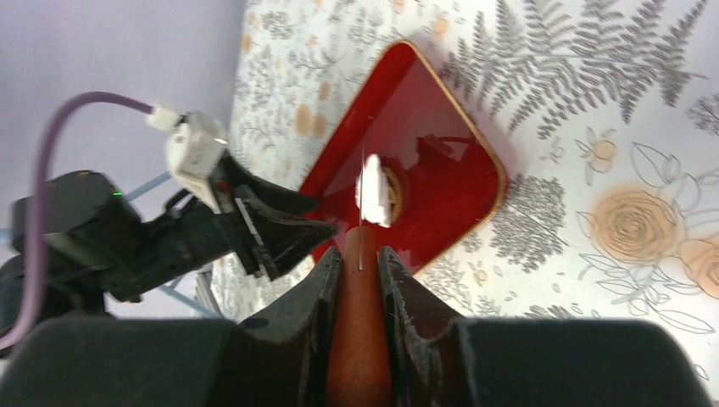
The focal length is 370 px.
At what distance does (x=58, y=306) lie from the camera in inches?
11.02

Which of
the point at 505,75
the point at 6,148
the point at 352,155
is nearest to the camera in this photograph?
the point at 505,75

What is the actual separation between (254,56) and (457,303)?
475 millimetres

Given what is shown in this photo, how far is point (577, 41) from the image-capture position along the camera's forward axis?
0.684 ft

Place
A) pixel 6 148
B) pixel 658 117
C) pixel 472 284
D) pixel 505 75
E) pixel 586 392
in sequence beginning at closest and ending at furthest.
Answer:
pixel 586 392, pixel 658 117, pixel 505 75, pixel 472 284, pixel 6 148

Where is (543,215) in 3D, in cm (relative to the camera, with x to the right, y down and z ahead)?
(11.3, 0.5, 22.9)

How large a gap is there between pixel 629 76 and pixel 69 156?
2.513ft

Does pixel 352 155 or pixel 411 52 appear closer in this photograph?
pixel 411 52

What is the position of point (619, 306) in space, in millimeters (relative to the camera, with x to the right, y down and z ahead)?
(140, 54, 199)

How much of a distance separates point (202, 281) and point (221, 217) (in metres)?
0.636

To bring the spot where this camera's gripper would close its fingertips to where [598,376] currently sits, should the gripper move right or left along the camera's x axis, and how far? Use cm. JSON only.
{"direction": "right", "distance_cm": 2.1}

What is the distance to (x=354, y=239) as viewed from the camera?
0.495ft

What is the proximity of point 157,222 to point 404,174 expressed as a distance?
0.718 feet

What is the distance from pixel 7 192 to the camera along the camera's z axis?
589 millimetres

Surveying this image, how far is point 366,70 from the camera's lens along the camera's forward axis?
35.4 centimetres

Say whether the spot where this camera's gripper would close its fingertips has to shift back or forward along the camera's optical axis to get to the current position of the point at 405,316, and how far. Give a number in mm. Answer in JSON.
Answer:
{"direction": "back", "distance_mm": 73}

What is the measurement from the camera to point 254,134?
569mm

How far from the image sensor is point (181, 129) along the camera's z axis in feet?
0.899

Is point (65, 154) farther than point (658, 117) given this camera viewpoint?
Yes

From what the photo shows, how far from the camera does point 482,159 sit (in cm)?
26.0

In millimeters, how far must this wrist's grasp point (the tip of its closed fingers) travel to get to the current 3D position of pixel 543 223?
140

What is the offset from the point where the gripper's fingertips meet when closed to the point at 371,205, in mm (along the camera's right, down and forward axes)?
(9, -20, 185)

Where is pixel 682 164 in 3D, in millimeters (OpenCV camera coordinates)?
(154, -21, 175)

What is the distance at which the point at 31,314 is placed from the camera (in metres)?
0.266

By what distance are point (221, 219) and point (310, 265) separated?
0.562 ft

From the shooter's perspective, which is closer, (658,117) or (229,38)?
(658,117)

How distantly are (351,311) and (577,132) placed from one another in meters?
0.184
